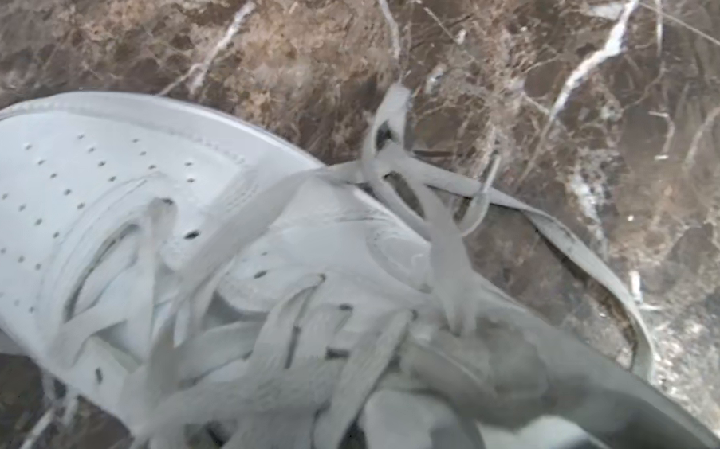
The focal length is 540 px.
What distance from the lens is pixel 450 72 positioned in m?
0.23

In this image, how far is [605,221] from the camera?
8.68 inches

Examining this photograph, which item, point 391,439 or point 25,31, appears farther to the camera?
point 25,31

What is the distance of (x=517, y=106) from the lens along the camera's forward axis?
0.746 feet

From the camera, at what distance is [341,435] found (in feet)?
0.31

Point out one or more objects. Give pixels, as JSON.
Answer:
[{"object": "loose laces", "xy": [283, 355]}]

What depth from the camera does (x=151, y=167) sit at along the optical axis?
164 mm

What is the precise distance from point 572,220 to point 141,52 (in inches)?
7.72

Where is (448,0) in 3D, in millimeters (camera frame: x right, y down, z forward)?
(40, -96, 234)

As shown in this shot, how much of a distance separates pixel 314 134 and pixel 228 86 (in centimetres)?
4.3

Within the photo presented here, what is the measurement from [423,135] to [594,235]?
0.08 m

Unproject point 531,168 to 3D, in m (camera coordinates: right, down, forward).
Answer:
(0.072, -0.023, 0.223)

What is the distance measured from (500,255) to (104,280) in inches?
5.66

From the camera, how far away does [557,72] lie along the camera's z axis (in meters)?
0.23

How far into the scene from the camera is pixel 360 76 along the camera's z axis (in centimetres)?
22.9

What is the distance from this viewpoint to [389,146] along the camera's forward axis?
220 mm

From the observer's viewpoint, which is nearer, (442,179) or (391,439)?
(391,439)
